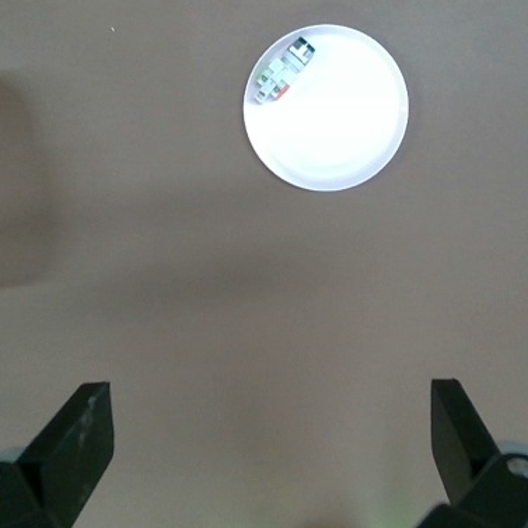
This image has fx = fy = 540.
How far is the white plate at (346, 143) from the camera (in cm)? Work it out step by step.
Real size ≈ 18.6 cm
Opposite edges: (325, 24), (325, 191)
Apparent size = 191 - 24 = 167 px
Depth = focal length × real size / apparent size = 540 × 18.6 / 167 = 60.1 cm
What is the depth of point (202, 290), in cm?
66.0
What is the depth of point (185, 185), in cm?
64.0
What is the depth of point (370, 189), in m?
0.638
